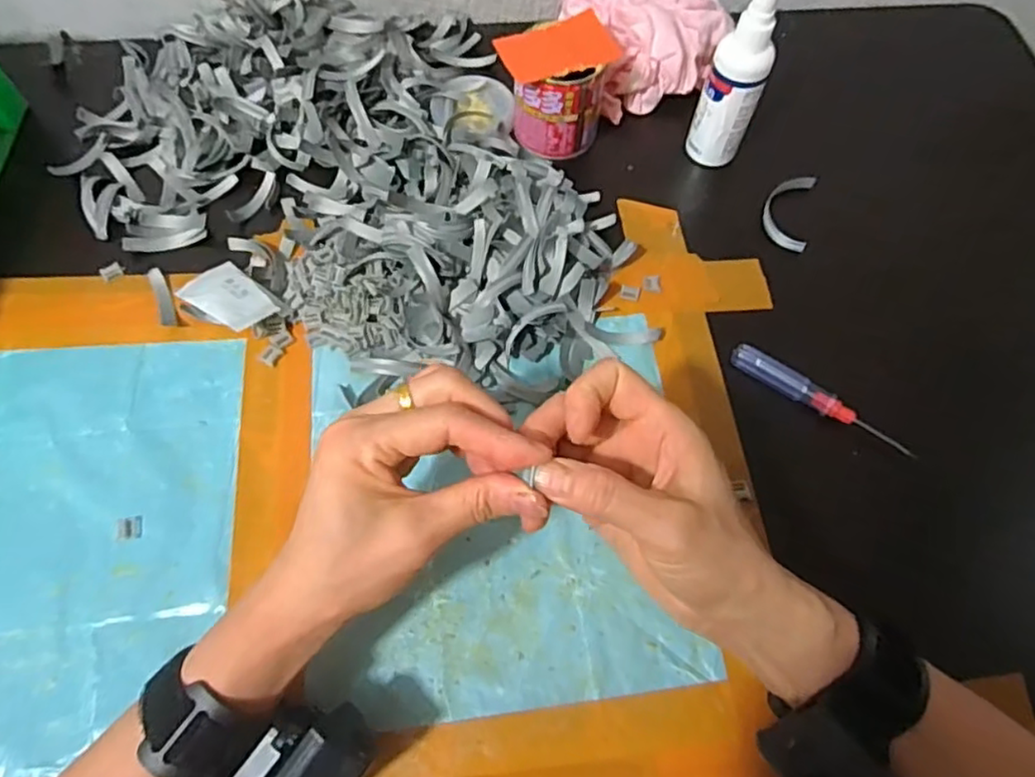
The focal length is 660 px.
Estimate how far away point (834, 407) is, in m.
0.41
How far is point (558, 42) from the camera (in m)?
0.46
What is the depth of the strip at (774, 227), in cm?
49.2
